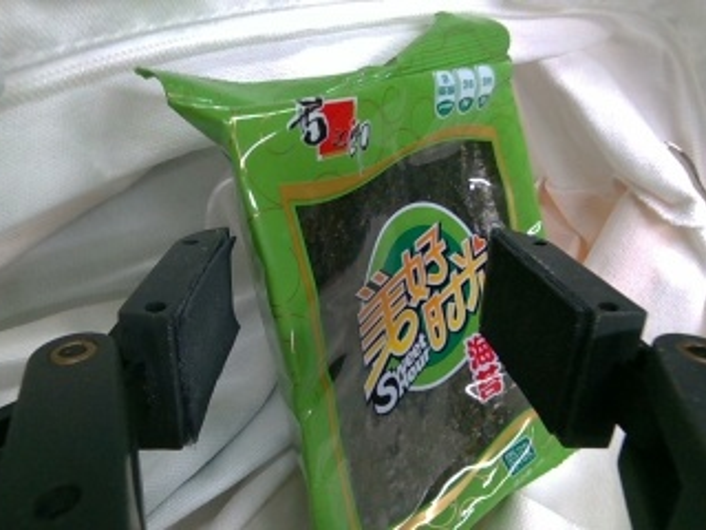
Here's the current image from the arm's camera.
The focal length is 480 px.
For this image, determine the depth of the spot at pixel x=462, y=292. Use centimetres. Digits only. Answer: 13.9
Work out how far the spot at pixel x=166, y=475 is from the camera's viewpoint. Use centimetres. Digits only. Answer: 11.6
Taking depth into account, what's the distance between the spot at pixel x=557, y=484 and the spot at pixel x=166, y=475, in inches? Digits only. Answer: 5.0
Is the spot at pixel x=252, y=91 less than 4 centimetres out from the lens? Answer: No
